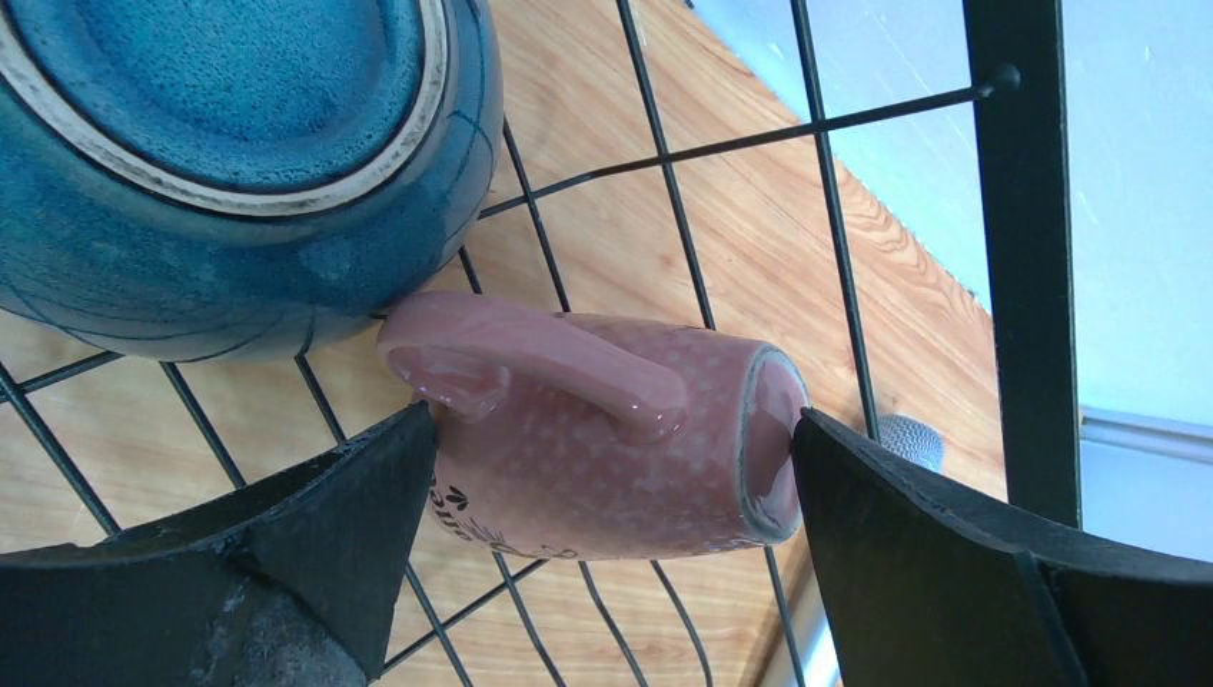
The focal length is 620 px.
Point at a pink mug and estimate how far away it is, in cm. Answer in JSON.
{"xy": [617, 421], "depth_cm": 12.9}
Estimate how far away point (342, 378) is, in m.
0.18
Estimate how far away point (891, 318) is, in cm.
37.1
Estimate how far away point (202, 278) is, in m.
0.10
